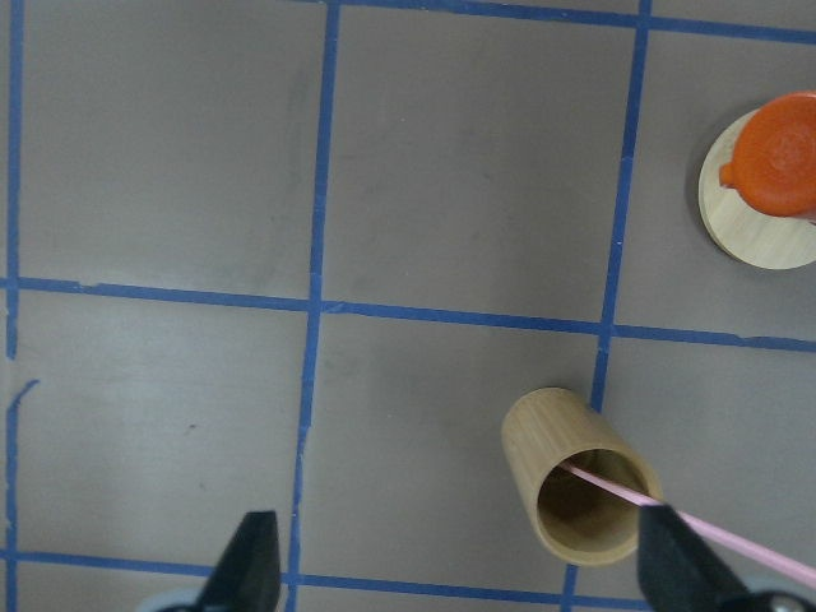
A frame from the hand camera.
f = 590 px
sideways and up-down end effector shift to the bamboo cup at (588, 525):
0.110 metres to the right, 0.116 metres down
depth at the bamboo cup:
0.407 metres
